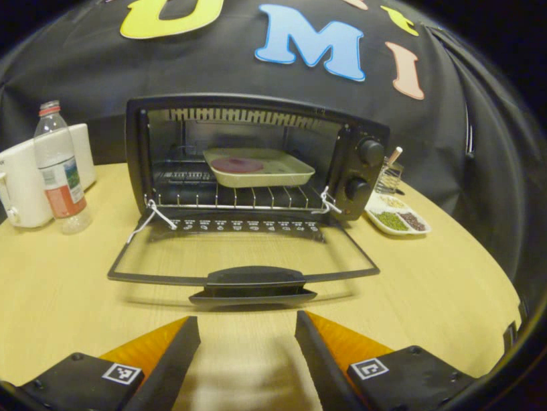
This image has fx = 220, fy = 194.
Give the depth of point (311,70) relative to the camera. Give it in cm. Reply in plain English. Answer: Point (311,70) is at a depth of 51.9 cm.
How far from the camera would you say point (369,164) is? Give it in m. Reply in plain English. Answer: The camera sees point (369,164) at a depth of 0.292 m.
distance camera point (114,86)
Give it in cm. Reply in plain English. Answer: The camera is separated from point (114,86) by 37.9 cm.
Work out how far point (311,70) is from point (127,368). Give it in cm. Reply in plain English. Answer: The 3D distance between point (311,70) and point (127,368) comes to 74.1 cm.
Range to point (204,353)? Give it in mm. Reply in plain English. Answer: Seen from the camera, point (204,353) lies at a depth of 141 mm.
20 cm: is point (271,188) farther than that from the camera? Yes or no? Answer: Yes.
